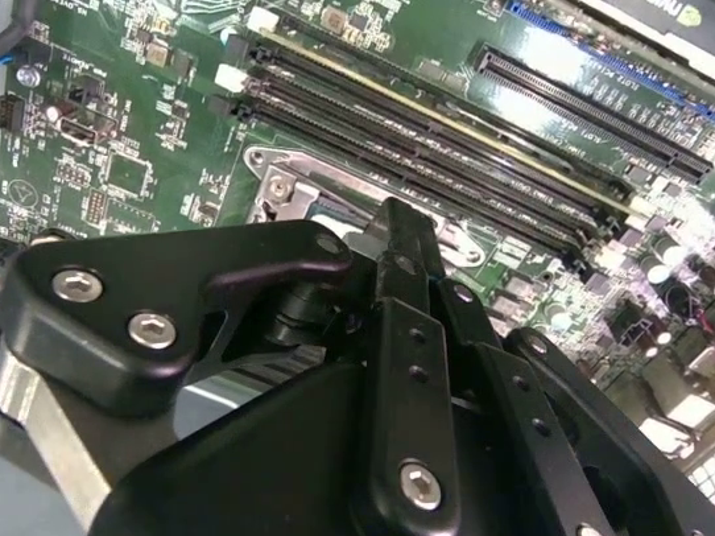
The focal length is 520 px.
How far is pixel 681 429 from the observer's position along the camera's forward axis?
8.49 inches

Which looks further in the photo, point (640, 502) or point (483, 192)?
point (483, 192)

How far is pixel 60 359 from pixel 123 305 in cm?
1.0

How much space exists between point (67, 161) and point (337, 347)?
6.44 inches

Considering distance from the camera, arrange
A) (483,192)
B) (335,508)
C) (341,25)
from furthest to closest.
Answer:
(483,192), (341,25), (335,508)

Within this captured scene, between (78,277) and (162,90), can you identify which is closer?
(78,277)

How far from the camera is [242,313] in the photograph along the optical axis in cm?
9.6

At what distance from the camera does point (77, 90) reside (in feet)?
0.622

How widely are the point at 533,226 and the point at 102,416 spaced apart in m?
0.176

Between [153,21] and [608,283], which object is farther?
[608,283]

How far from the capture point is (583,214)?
0.199m

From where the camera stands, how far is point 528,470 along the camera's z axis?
7.4cm

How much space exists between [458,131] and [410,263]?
8.5 centimetres

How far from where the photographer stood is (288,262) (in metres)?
0.099

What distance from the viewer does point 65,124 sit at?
0.623 ft

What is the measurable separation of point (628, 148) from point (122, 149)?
0.628 feet

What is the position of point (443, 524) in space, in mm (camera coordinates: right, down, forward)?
(10, 30, 61)

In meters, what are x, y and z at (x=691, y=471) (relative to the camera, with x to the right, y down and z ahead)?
(0.139, 0.085, 0.215)

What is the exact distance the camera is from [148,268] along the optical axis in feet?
0.264

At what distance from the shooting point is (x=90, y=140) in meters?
0.193

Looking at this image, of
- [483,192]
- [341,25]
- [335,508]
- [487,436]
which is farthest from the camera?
[483,192]

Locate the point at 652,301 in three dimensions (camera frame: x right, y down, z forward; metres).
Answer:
(0.126, 0.014, 0.219)

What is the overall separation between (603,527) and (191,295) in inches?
2.63
